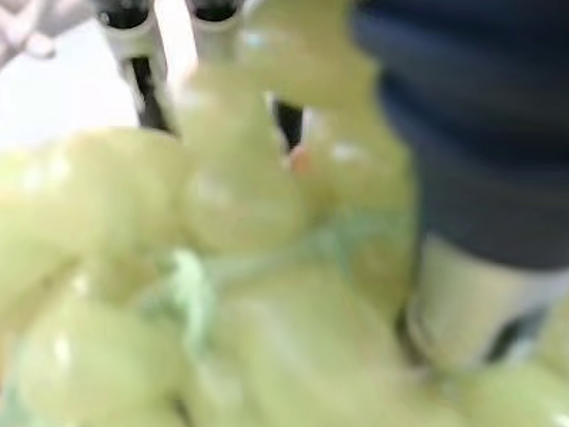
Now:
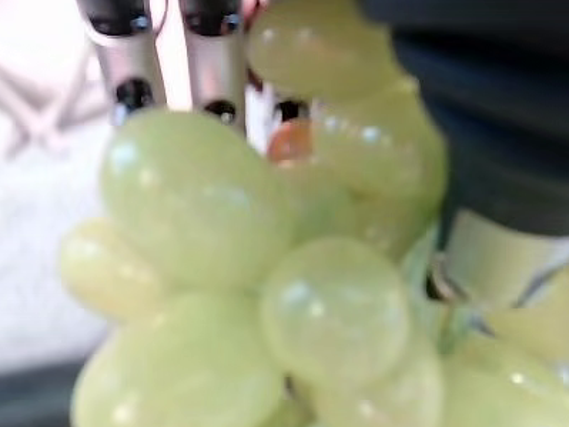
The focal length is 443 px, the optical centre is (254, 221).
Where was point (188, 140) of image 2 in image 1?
moved
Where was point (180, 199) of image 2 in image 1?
moved
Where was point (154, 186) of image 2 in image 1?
moved
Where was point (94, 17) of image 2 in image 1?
on the gripper
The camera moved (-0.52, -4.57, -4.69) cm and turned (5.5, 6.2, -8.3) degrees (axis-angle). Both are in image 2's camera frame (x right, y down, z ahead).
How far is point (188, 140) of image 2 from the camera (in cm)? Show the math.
Same point in image 1: it moved, so can't triangulate
Depth: about 8.4 cm
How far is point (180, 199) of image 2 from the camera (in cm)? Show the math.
Same point in image 1: it moved, so can't triangulate
Depth: about 7.9 cm
